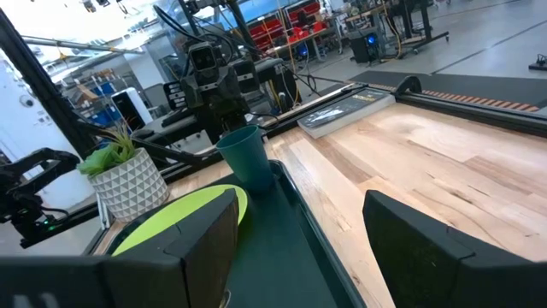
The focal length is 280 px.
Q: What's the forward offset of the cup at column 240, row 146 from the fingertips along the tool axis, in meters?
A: roughly 0.339 m
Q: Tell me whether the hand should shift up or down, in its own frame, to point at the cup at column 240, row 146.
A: down
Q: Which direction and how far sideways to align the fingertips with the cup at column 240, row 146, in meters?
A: left by 0.069 m
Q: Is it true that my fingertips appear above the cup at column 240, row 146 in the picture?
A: no
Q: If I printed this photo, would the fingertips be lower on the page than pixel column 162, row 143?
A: yes
